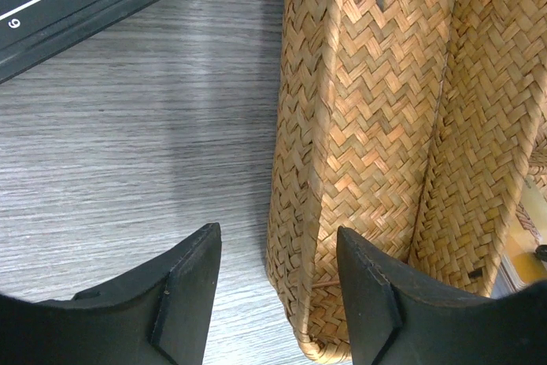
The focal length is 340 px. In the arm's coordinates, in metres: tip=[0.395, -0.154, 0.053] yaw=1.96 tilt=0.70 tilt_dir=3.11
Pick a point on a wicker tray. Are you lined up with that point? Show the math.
Wicker tray: at (419, 79)
Where the gripper would land if lowered vertically: (255, 208)
Offset right in the picture ~ 0.096 m
Offset up in the picture ~ 0.069 m
Picture right, in the arm's axes = (cos(yaw), sin(yaw)) = (cos(1.96), sin(1.96)) = (-0.379, 0.925)
Picture up, in the arm's axes = (-sin(yaw), cos(yaw)) = (-0.925, -0.379)
Move = offset right * picture right + offset up * picture up = 0.096 * (-0.379, 0.925) + 0.069 * (-0.925, -0.379) = (-0.100, 0.063) m
New position = tip + move = (0.395, -0.154) + (-0.100, 0.063) = (0.295, -0.091) m
Distance to move = sqrt((-0.100)**2 + 0.063**2) = 0.118 m
Lined up (within 0.02 m)? 0.118 >= 0.02, so no
